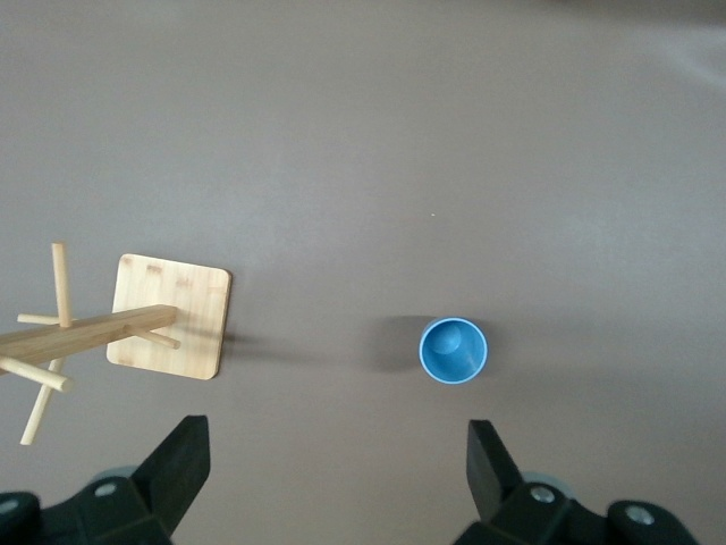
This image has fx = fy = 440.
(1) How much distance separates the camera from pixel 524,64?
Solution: 61.5 centimetres
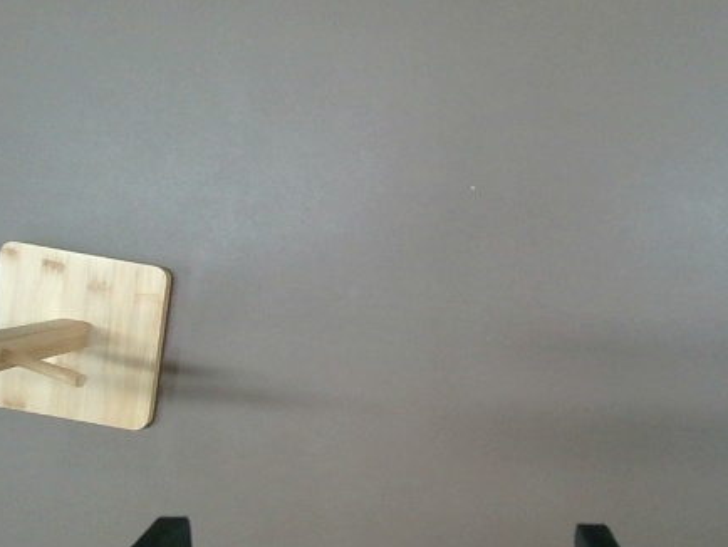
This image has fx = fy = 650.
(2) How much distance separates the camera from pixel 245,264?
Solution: 63.8 centimetres
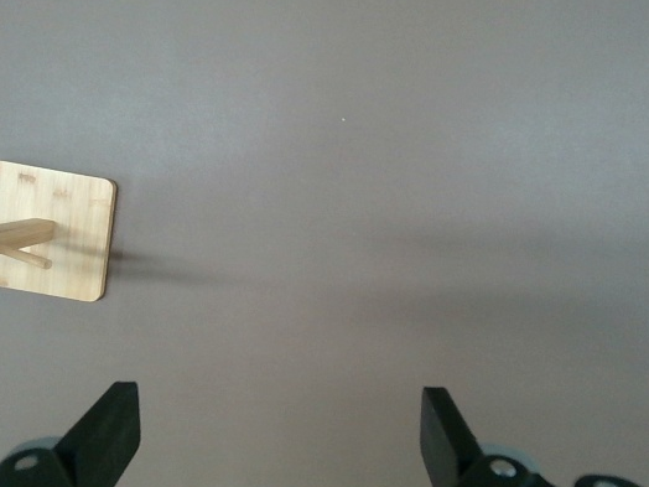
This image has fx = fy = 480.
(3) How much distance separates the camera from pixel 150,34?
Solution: 57.8 centimetres
